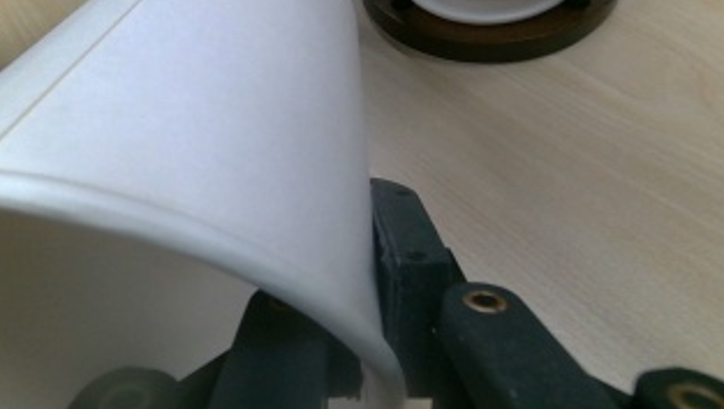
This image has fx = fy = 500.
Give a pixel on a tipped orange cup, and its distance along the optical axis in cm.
This photo doesn't show any tipped orange cup.
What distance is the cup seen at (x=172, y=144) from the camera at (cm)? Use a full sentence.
The distance between the camera and the cup seen at (x=172, y=144) comes out to 6.3 cm.
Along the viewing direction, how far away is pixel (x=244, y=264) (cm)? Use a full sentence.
The camera depth at pixel (x=244, y=264) is 6.0 cm.
